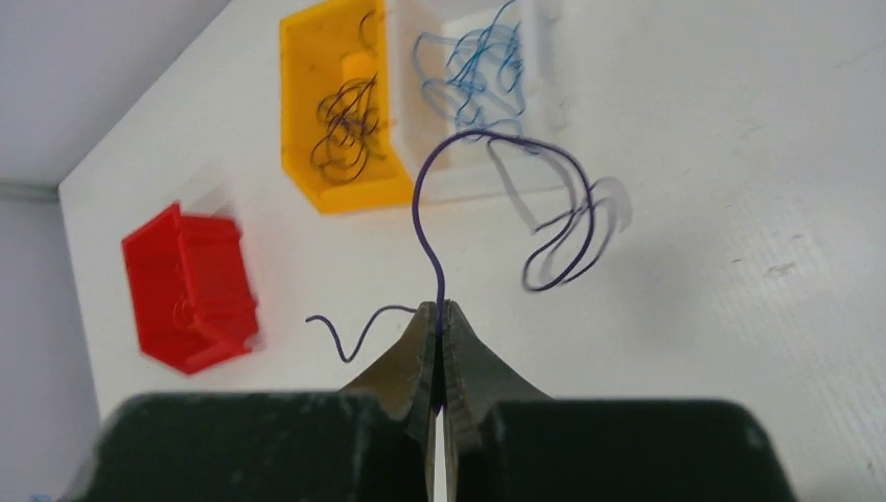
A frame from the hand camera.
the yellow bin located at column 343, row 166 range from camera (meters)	0.45
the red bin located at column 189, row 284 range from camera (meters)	0.48
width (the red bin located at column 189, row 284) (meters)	0.14
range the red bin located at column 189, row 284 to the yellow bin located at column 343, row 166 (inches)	8
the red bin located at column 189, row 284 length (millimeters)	194
